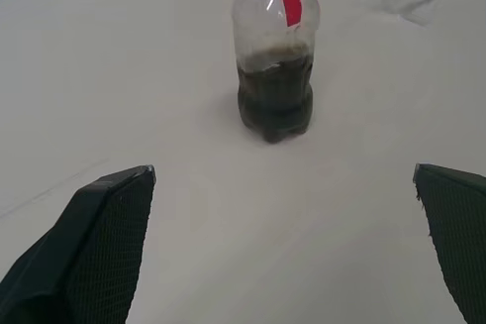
The real-world width of the dark drink is close to 56 millimeters.
From the viewpoint of this photo, the bottle at pixel 276,7 is 245 millimeters away.
